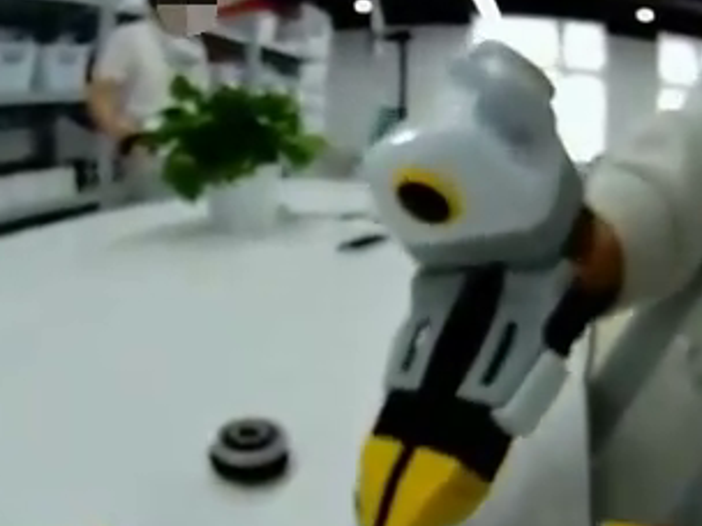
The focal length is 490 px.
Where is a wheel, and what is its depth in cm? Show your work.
Position in the image: (250, 448)
Opposite edges: (208, 451), (289, 451)
Apparent span = 289 − 208 = 81 px
Actual span ≈ 4.3 cm
Distance = focal length × actual span ÷ apparent span = 490 × 4.3 ÷ 81 = 26.0 cm
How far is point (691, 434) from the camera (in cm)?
22.3
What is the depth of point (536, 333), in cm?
16.9
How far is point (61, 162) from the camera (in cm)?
256.5
